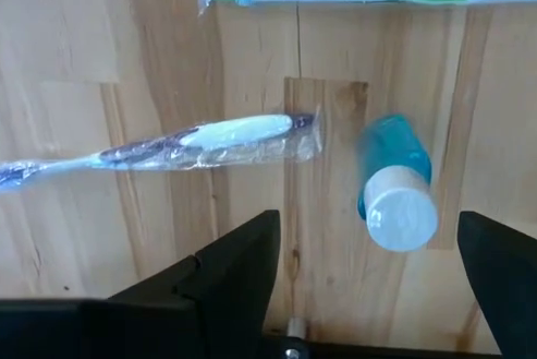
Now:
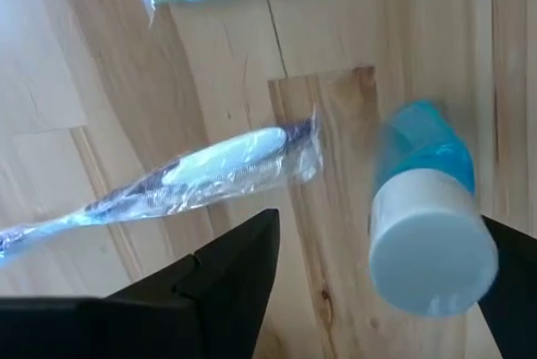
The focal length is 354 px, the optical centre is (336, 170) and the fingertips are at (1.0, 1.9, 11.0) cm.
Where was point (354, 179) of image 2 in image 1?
[337, 164]
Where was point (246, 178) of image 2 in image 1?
[255, 151]
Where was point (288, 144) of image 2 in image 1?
[292, 130]
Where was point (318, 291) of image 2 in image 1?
[290, 250]
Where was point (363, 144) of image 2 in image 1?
[348, 140]
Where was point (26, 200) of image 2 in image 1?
[40, 135]
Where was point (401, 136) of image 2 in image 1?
[381, 139]
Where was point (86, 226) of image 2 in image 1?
[97, 169]
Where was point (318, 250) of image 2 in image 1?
[297, 216]
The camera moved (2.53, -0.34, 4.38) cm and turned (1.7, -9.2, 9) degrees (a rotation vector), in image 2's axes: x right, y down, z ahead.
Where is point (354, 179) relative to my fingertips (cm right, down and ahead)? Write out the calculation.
In image 1: (337, 164)
Lens distortion: small
Corrected for the turn = (337, 164) rotated by (-1.7, 9.2, -9) degrees = (394, 170)
Disparity in x = 394 − 354 = 40 px
Pixels from centre = 394 − 336 = 58 px
Depth = (focal length × move right − pixels from centre × move ahead) / disparity = (354 × 2.53 − 58 × 4.38) / 40 = (895.62 − 254.04) / 40 = 641.58 / 40 = 16.0 cm
Right of the camera = (x − centre x) × depth / focal length = (354 − 336) × 16.0 / 354 = 0.8 cm
Down from the camera = (y − centre y) × depth / focal length = (179 − 170) × 16.0 / 354 = 0.4 cm
From the fingertips = (right, down, depth) − fingertips = (0.8, 0.4, 16.0) − (1.0, 1.9, 11.0) = (-0.2, -1.5, 5.0) cm
Would the fingertips close on that exact spot? no
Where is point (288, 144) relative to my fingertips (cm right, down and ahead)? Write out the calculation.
In image 1: (292, 130)
Lens distortion: small
Corrected for the turn = (292, 130) rotated by (-1.7, 9.2, -9) degrees = (344, 144)
Disparity in x = 344 − 288 = 56 px
Pixels from centre = 344 − 336 = 8 px
Depth = (focal length × move right − pixels from centre × move ahead) / disparity = (354 × 2.53 − 8 × 4.38) / 56 = (895.62 − 35.04) / 56 = 860.58 / 56 = 15.4 cm
Right of the camera = (x − centre x) × depth / focal length = (288 − 336) × 15.4 / 354 = -2.1 cm
Down from the camera = (y − centre y) × depth / focal length = (144 − 170) × 15.4 / 354 = -1.1 cm
From the fingertips = (right, down, depth) − fingertips = (-2.1, -1.1, 15.4) − (1.0, 1.9, 11.0) = (-3.1, -3.0, 4.4) cm
Would the fingertips close on that exact spot? no
